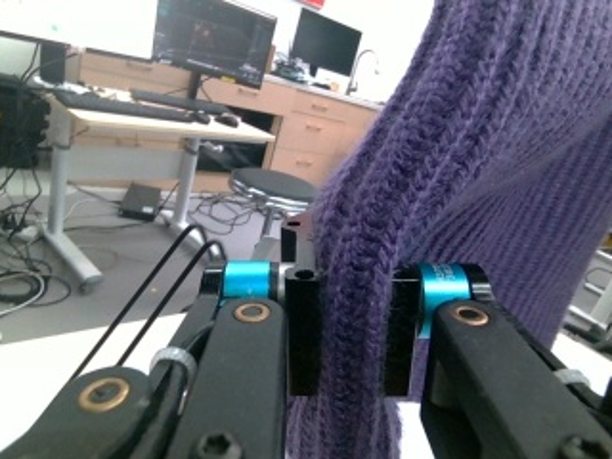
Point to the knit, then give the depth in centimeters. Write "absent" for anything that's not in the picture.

(358, 316), 8.1 centimeters

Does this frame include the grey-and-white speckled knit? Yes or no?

no

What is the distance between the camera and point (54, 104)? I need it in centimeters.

127.6

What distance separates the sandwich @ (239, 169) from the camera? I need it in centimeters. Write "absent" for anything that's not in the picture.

absent

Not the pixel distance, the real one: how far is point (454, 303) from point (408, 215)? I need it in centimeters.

1.8

